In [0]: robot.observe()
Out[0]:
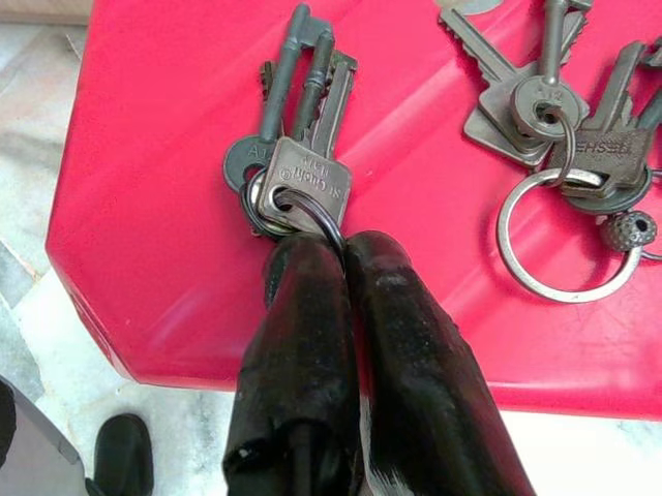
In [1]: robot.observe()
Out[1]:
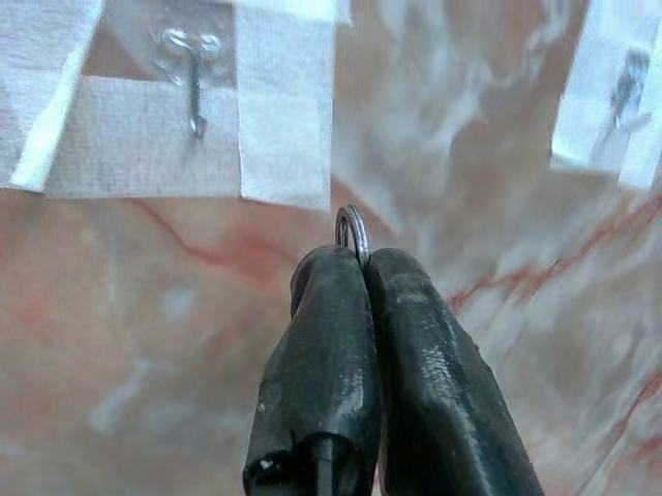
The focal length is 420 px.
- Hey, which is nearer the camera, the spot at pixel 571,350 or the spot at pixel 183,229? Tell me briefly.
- The spot at pixel 183,229, I think.
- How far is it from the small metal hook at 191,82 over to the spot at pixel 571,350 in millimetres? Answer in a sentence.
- I get 268 mm.
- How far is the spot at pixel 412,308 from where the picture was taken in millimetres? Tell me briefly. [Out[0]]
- 64 mm or so.
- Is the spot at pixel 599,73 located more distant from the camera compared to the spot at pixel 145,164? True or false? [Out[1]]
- true
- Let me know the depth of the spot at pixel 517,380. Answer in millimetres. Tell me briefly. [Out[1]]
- Around 253 mm.
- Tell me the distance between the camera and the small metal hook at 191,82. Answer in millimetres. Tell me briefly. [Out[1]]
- About 123 mm.
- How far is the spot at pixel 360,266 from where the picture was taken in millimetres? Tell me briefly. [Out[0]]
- About 79 mm from the camera.
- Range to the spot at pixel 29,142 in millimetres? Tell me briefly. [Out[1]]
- 110 mm from the camera.
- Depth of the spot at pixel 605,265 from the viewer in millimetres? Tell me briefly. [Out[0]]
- 109 mm.
